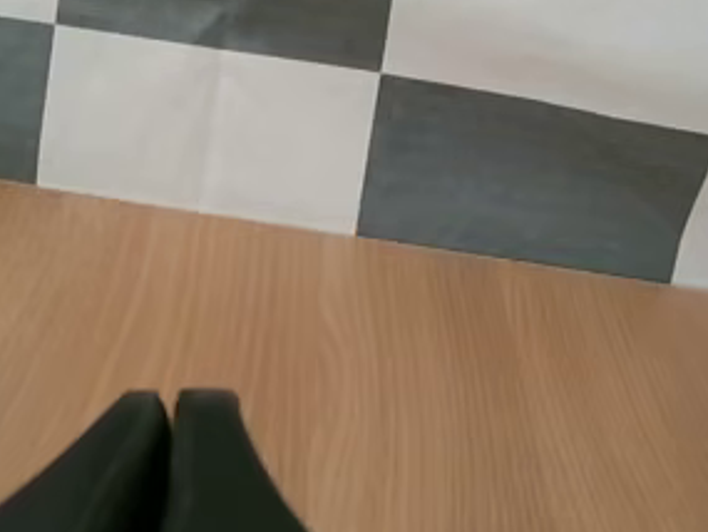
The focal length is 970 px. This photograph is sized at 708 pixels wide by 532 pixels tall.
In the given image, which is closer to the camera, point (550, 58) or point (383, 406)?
point (383, 406)

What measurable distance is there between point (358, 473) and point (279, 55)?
0.202 metres

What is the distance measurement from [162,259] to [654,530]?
0.220 metres

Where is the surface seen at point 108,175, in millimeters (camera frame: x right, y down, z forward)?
(-118, -44, 454)

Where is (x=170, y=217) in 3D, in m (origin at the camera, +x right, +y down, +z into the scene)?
(-0.087, -0.023, 0.449)

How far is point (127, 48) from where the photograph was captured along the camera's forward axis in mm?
439

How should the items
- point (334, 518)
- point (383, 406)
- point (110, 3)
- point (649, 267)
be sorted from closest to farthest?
point (334, 518) < point (383, 406) < point (110, 3) < point (649, 267)

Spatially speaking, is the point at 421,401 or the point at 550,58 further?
the point at 550,58

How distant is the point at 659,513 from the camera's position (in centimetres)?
34.7

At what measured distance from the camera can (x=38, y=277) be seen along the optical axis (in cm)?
39.2

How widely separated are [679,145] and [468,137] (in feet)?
0.310

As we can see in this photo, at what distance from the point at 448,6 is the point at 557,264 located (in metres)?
0.137

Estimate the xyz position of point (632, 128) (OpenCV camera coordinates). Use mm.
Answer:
(126, -63, 443)

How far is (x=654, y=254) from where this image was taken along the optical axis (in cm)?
47.3

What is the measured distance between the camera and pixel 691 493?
0.357 meters

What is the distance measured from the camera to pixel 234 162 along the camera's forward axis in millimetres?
457

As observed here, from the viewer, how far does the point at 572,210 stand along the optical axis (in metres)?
0.464

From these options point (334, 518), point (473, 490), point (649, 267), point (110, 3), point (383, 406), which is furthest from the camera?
point (649, 267)

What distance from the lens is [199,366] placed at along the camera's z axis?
364 millimetres

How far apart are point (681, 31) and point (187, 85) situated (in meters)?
0.223

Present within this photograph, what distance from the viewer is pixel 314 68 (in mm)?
443

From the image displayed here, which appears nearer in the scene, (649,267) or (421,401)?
(421,401)

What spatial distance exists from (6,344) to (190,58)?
162 millimetres
